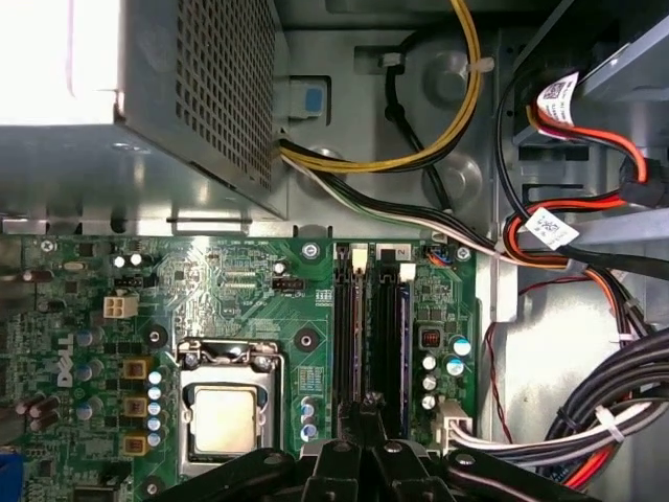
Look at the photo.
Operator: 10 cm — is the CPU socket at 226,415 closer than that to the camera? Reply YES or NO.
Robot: NO
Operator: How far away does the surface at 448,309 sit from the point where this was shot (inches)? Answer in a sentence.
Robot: The estimated depth of the surface at 448,309 from the camera is 7.7 in.
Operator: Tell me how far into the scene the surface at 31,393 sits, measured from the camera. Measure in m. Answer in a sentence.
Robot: The estimated depth of the surface at 31,393 from the camera is 0.206 m.
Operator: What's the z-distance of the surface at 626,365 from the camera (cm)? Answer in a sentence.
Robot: The estimated depth of the surface at 626,365 from the camera is 14.1 cm.
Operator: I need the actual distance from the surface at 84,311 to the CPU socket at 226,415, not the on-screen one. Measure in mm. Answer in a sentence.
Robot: Going straight from the surface at 84,311 to the CPU socket at 226,415 covers 89 mm.
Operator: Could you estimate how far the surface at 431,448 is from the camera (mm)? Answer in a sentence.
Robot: Along the camera's viewing axis, the surface at 431,448 is 186 mm out.
